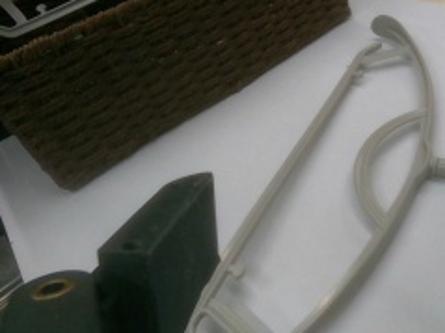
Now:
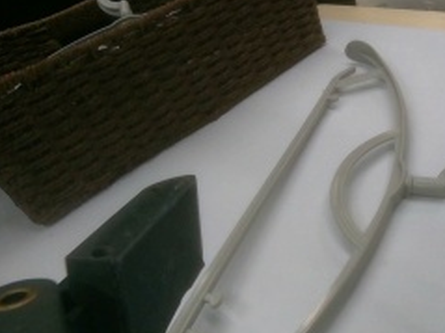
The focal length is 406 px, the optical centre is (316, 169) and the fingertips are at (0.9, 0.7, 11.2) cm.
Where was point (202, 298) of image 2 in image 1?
[225, 269]
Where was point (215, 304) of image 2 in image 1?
[237, 275]
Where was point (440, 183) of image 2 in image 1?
out of view
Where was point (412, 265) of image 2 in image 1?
[434, 246]
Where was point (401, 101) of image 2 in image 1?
[427, 80]
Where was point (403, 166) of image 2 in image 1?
[428, 147]
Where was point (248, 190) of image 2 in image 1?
[270, 165]
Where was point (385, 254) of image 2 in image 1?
[407, 234]
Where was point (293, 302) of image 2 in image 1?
[314, 277]
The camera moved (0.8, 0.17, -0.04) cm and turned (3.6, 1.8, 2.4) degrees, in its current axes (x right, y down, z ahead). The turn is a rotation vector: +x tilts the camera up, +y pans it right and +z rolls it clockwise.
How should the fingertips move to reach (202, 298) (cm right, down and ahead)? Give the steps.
Match in image 1: (225, 269)
Lens distortion: small, but the shift is too small to rely on once the turn is undone
Depth by eye ≈ 24.7 cm
Right of the camera = (x − centre x) × depth / focal length = (202 − 316) × 24.7 / 406 = -6.9 cm
Down from the camera = (y − centre y) × depth / focal length = (298 − 169) × 24.7 / 406 = 7.8 cm
Offset = (right, down, depth) − fingertips = (-6.9, 7.8, 24.7) − (0.9, 0.7, 11.2) = (-7.8, 7.1, 13.5) cm
Between the fingers? no
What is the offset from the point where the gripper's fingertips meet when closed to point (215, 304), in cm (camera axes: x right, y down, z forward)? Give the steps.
Match in image 1: (237, 275)
Lens distortion: small, but the shift is too small to rely on once the turn is undone
Depth by eye ≈ 24.5 cm
Right of the camera = (x − centre x) × depth / focal length = (215 − 316) × 24.5 / 406 = -6.1 cm
Down from the camera = (y − centre y) × depth / focal length = (304 − 169) × 24.5 / 406 = 8.1 cm
Offset = (right, down, depth) − fingertips = (-6.1, 8.1, 24.5) − (0.9, 0.7, 11.2) = (-7.0, 7.4, 13.3) cm
Between the fingers? no
